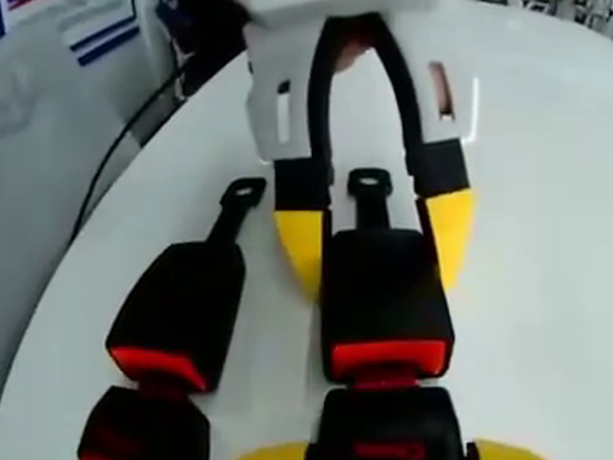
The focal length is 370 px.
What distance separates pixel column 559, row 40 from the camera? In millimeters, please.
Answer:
682 mm
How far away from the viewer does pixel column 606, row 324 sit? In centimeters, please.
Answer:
14 cm
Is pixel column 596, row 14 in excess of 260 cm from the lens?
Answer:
yes
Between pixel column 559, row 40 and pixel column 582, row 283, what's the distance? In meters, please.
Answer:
0.87 m
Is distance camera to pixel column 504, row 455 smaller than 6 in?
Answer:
yes
